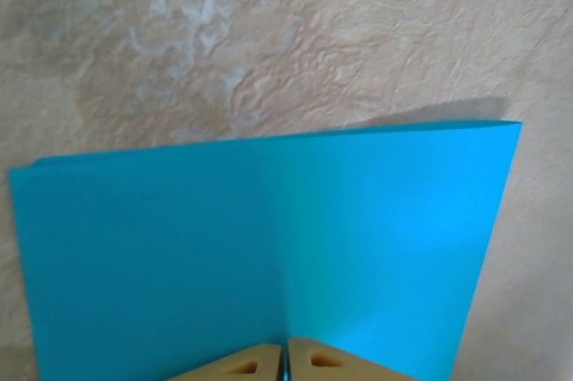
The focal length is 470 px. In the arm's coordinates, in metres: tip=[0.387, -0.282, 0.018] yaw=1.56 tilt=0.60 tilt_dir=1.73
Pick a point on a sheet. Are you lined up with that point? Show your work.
Sheet: at (257, 252)
Spot straight below the gripper: (280, 359)
Error right in the image ≈ -0.005 m
Error up in the image ≈ 0.027 m
Image right, in the arm's axes = (cos(yaw), sin(yaw)) = (cos(1.56), sin(1.56)) = (0.011, 1.000)
Image up, in the arm's axes = (-sin(yaw), cos(yaw)) = (-1.000, 0.011)
Move = error right * image right + error up * image up = -0.005 * (0.011, 1.000) + 0.027 * (-1.000, 0.011) = (-0.027, -0.005) m
Goal = tip + move = (0.387, -0.282) + (-0.027, -0.005) = (0.360, -0.287) m
Distance to move = sqrt((-0.027)^2 + (-0.005)^2) = 0.027 m
Lined up (within 0.02 m)? 0.027 >= 0.02, so no
